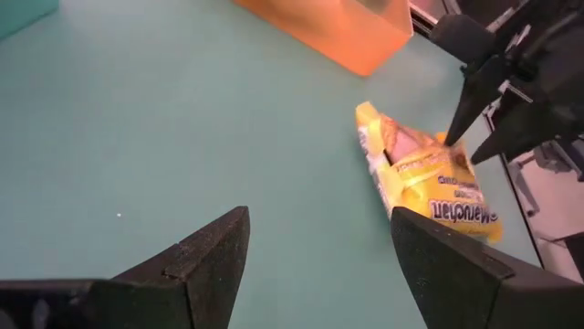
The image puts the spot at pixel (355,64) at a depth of 12.9 inches.
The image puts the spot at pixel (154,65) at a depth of 8.1 inches.
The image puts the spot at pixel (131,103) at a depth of 7.1 inches.
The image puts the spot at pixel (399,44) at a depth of 11.8 inches.
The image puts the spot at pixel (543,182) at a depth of 91.9 inches.
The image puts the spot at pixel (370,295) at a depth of 7.2 inches.
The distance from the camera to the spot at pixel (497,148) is 11.0 inches.
